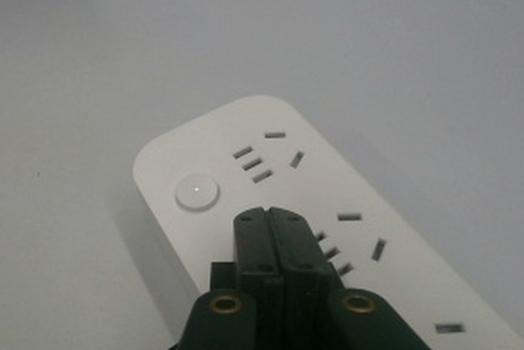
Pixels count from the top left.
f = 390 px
gripper aperture needed for the round power button @ (196, 192)?
Options: 3.2 cm | 1.5 cm
1.5 cm

Along the viewing direction, how far away is the round power button @ (196, 192)?
Options: 8.7 cm | 13.5 cm
13.5 cm

